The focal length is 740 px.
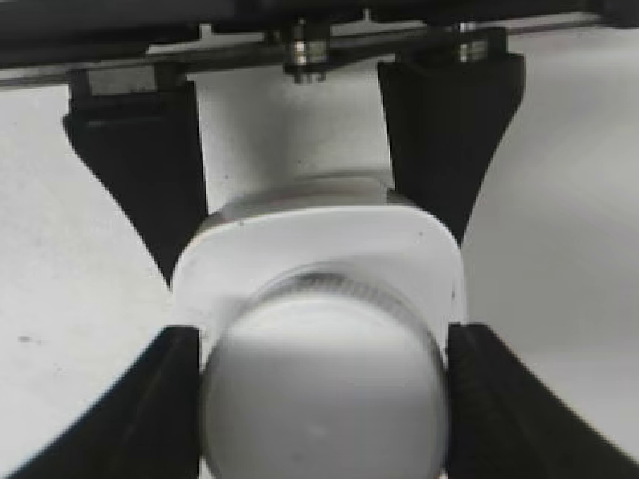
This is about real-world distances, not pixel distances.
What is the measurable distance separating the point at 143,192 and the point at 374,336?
0.228 feet

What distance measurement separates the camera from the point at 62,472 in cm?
7.9

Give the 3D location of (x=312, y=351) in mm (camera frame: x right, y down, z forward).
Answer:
(-1, 16, 103)

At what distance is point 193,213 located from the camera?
0.157 meters

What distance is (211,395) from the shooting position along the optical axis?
0.351 feet

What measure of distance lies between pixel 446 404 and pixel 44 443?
7.53 inches

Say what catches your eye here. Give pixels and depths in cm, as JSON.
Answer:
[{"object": "cap", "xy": [323, 424], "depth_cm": 10.4}]

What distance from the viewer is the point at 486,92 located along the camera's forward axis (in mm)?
151

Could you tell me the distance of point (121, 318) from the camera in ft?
0.825

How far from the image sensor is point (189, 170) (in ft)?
0.502

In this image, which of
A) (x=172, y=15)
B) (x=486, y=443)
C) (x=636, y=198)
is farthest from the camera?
(x=636, y=198)

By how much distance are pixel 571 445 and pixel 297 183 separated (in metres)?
0.172

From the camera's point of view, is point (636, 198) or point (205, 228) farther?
point (636, 198)

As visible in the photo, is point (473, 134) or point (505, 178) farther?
point (505, 178)

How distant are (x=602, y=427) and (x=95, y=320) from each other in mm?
172

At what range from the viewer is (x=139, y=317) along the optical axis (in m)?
0.251

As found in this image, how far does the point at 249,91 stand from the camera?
0.246 meters

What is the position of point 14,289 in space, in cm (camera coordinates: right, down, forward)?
(-10.3, 1.7, 25.4)
